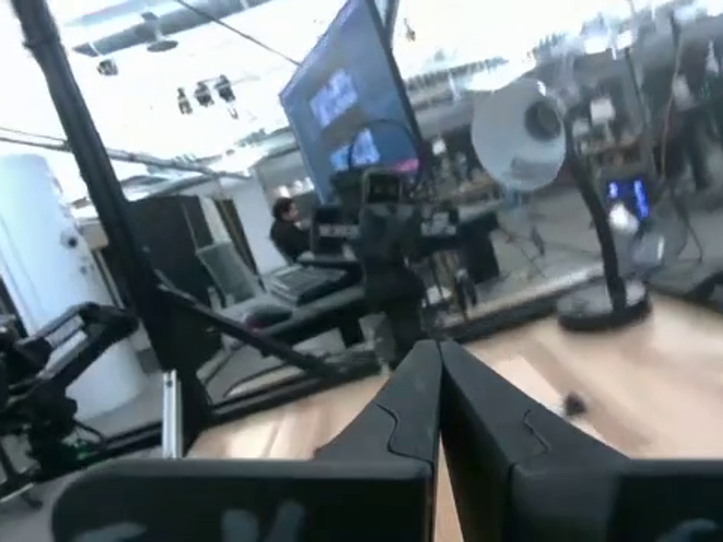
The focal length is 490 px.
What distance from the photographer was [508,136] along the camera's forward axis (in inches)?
24.95

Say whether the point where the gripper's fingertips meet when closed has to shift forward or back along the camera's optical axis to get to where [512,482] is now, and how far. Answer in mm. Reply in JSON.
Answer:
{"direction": "back", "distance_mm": 51}

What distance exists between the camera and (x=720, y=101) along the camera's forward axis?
4.258 m

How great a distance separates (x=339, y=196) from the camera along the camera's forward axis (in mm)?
671

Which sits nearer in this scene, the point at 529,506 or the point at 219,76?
the point at 529,506

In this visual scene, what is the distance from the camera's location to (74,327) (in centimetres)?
89.8

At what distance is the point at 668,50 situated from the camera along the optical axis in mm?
4246

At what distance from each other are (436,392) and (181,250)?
4.078 meters

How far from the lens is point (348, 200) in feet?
2.157

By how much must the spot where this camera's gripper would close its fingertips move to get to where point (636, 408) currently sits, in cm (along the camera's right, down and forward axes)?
(24.4, 11.2, 33.8)

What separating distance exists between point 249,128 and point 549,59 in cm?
294.3

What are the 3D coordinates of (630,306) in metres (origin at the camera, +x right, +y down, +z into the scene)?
(0.356, 0.047, 0.624)

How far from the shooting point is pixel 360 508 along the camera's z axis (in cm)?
3.6

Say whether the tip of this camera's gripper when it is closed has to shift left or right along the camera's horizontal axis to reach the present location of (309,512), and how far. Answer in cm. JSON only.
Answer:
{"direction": "left", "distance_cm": 2.1}

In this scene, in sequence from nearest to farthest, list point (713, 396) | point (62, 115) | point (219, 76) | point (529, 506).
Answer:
point (529, 506) < point (713, 396) < point (62, 115) < point (219, 76)

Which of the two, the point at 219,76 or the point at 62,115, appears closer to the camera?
the point at 62,115

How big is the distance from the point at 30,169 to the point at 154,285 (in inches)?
172.13

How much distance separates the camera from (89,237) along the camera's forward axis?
4658 millimetres

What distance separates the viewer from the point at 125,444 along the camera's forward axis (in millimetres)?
800

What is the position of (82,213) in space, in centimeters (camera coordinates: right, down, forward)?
(-252.7, -52.5, 456.5)

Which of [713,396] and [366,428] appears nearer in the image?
[366,428]

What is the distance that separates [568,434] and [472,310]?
805 millimetres

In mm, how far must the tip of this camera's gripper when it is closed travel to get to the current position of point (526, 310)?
712

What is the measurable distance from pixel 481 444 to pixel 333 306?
1030 millimetres

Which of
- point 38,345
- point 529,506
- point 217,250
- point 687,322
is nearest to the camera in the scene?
point 529,506

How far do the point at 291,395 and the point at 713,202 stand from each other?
184.70 inches

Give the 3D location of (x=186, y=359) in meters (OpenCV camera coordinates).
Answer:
(-0.270, 0.137, 0.771)
